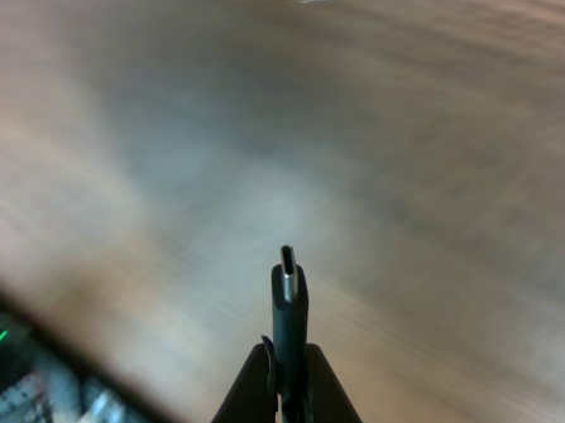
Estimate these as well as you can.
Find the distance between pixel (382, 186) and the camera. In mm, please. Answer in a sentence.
In this image, the depth of pixel (382, 186) is roughly 165 millimetres.
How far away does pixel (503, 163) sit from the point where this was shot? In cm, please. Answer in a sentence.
The estimated depth of pixel (503, 163) from the camera is 13.9 centimetres.
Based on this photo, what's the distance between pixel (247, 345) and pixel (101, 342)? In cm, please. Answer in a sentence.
Going straight from pixel (247, 345) to pixel (101, 342) covers 16.3 centimetres.
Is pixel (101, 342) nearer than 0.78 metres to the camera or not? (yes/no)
Yes
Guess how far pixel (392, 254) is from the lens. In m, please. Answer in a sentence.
Pixel (392, 254) appears at a camera distance of 0.175 metres.
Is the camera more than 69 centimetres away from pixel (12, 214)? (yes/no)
No
